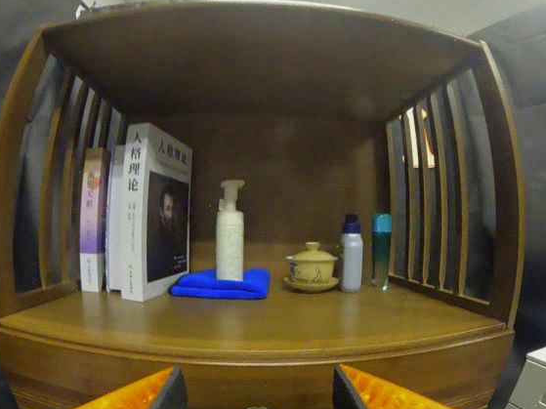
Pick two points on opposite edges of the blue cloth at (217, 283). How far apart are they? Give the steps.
Real size ≈ 13.2 cm
Edge pixels: (176, 283), (269, 283)
Apparent size = 269 - 176 = 93 px
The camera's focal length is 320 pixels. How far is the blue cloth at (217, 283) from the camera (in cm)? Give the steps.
Distance from the camera = focal length * real size / apparent size = 320 * 13.2 / 93 = 45.4 cm
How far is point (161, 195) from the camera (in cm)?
44.1
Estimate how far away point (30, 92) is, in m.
0.250
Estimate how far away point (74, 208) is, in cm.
39.7
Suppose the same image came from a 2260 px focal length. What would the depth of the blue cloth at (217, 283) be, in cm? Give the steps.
Distance from the camera = focal length * real size / apparent size = 2260 * 13.2 / 93 = 320.8 cm
